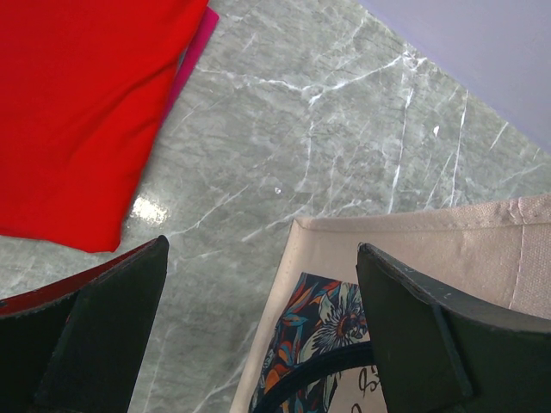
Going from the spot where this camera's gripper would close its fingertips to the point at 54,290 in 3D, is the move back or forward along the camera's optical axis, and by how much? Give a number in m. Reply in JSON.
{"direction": "back", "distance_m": 0.061}

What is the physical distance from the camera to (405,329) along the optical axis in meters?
0.10

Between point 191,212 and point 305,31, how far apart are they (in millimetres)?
252

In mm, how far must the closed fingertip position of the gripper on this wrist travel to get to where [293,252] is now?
215

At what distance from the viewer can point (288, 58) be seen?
385 millimetres

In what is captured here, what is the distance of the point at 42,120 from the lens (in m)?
0.25

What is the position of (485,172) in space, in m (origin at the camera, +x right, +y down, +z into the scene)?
(0.311, -0.053, 0.491)

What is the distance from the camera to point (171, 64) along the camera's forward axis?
283 mm

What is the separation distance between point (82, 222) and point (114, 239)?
2.7 cm

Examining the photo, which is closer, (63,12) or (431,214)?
(431,214)

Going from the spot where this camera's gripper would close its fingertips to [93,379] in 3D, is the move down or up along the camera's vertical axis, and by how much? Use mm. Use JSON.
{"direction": "down", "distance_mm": 29}

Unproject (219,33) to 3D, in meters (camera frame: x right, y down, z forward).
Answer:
(-0.058, -0.186, 0.356)

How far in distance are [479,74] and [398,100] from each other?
0.14m

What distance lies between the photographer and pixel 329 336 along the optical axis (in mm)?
236

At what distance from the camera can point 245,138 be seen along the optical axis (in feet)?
1.18

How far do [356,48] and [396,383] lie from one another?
414mm

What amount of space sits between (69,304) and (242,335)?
28.2 centimetres

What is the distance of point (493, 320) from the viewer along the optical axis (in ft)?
0.22

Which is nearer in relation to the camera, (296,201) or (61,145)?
(61,145)

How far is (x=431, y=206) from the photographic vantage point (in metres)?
0.45

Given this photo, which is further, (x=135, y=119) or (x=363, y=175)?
(x=363, y=175)

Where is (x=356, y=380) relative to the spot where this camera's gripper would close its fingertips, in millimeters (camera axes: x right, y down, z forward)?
(53, 81, 42)

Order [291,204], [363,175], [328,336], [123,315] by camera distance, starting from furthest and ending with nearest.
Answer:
[363,175] → [291,204] → [328,336] → [123,315]

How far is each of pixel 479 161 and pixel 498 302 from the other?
40.8 cm

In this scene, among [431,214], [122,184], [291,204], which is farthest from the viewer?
[291,204]

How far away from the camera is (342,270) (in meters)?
0.27

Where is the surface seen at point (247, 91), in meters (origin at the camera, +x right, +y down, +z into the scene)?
(-0.029, -0.126, 0.363)
